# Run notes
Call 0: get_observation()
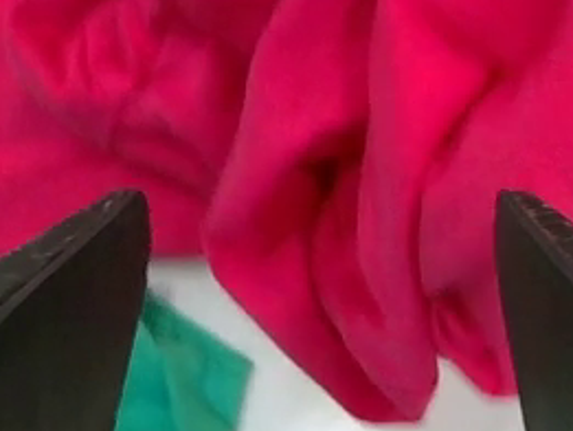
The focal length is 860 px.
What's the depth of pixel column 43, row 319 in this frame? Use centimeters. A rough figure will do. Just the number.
11

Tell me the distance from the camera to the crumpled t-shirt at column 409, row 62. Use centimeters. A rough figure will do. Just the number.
19

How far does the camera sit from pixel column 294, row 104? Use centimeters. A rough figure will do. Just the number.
22

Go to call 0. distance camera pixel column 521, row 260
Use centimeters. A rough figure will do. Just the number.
13

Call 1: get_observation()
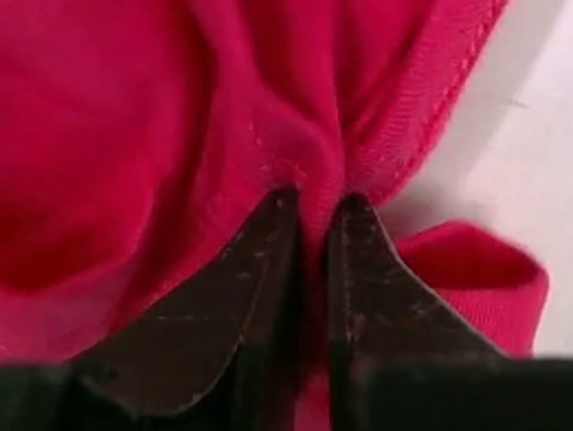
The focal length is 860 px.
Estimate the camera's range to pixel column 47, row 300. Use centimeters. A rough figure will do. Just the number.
21

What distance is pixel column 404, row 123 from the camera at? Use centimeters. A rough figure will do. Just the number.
16

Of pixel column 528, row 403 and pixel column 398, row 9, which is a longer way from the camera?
pixel column 398, row 9

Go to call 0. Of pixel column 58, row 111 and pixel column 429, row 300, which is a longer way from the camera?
pixel column 58, row 111

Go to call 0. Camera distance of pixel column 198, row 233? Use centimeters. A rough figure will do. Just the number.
31

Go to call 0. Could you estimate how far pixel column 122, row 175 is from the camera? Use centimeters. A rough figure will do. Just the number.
32

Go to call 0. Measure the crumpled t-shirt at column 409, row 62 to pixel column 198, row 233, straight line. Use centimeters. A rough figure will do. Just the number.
14

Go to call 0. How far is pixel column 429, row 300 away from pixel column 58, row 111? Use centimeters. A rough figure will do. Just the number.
16

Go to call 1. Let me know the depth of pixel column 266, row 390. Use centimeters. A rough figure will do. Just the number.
9

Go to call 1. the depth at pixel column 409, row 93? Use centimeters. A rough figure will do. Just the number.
15

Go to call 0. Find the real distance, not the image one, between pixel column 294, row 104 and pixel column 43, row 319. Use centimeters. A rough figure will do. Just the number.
12

